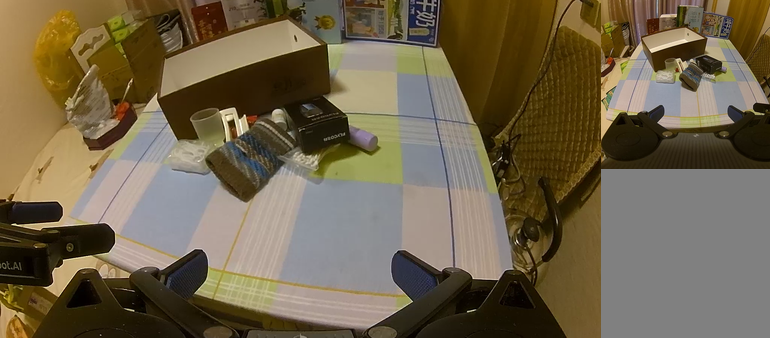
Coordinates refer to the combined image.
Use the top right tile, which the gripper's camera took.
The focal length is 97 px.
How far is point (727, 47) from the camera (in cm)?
73.7
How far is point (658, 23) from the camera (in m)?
0.641
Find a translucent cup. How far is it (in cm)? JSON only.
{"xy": [670, 63], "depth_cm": 42.9}
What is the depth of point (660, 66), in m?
0.467
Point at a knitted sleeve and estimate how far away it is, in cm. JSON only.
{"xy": [691, 78], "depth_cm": 42.2}
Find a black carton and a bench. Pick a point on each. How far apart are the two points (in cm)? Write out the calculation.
Black carton: at (708, 64), depth ≈ 45.0 cm
Bench: at (685, 104), depth ≈ 37.4 cm
Gap in the image plane ≈ 19.9 cm
Depth gap = 45.0 - 37.4 = 7.6 cm
Total distance = √(gap in the image plane² + depth gap²) = √(19.9² + 7.6²) = 21.3 cm
